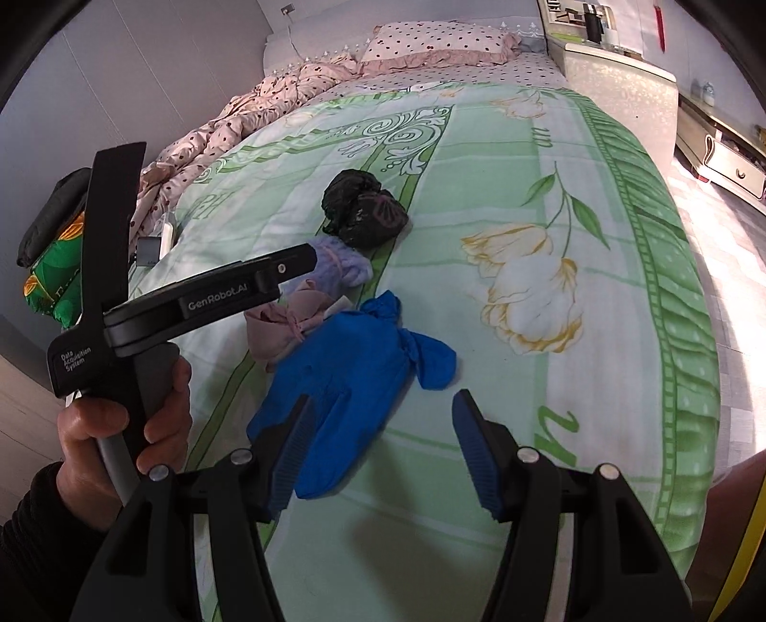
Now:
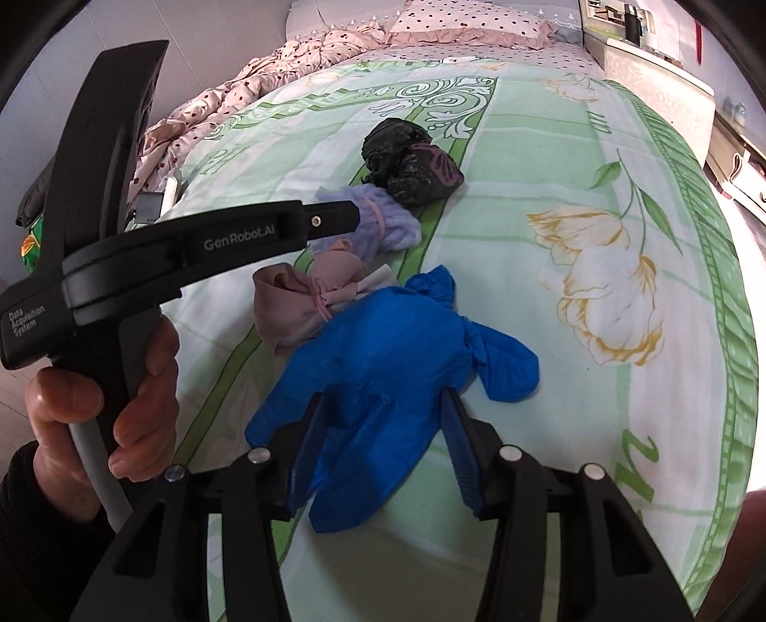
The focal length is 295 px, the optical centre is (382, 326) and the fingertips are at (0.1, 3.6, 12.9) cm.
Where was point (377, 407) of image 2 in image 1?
[338, 400]
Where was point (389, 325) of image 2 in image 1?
[342, 340]
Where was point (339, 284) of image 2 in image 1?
[309, 315]
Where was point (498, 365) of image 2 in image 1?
[428, 362]
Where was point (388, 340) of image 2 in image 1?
[342, 351]
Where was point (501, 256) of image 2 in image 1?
[438, 276]
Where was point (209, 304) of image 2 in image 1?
[211, 336]
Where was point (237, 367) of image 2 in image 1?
[237, 383]
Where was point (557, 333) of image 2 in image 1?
[480, 333]
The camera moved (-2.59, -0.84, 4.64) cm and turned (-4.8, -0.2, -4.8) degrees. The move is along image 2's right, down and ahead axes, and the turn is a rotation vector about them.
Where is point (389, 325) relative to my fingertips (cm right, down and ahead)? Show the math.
In image 1: (342, 340)
Lens distortion: small
Corrected for the turn = (342, 340) rotated by (4.8, 0.2, 4.8) degrees = (343, 312)
Shift in x = 343 − 389 = -46 px
Pixels from centre = 343 − 382 = -39 px
Depth = (focal length × move right − pixels from centre × move ahead) / shift = (295 × (-2.59) − (-39) × 4.64) / (-46) = (-764.05 − (-180.96)) / (-46) = -583.09 / (-46) = 12.7 cm
Right of the camera = (x − centre x) × depth / focal length = (389 − 382) × 12.7 / 295 = 0.3 cm
Down from the camera = (y − centre y) × depth / focal length = (325 − 326) × 12.7 / 295 = 0.0 cm
From the fingertips = (right, down, depth) − fingertips = (0.3, 0.0, 12.7) − (0.1, 3.6, 12.9) = (0.2, -3.6, -0.2) cm
Would closing now pinch that exact spot? no
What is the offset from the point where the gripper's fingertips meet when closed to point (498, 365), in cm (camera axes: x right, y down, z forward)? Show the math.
In image 1: (428, 362)
Lens distortion: too large to triangulate
Estimated depth ≈ 12.1 cm
Right of the camera ≈ 5.1 cm
Down from the camera ≈ 1.7 cm
From the fingertips = (right, down, depth) − fingertips = (5.1, 1.7, 12.1) − (0.1, 3.6, 12.9) = (5.0, -1.9, -0.8) cm
Would closing now pinch that exact spot? no
